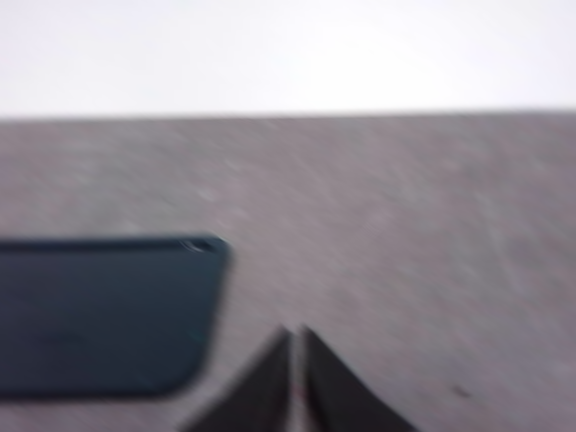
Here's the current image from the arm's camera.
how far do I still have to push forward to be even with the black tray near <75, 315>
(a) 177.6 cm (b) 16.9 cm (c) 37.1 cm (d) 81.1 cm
b
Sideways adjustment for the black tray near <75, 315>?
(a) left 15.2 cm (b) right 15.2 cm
a
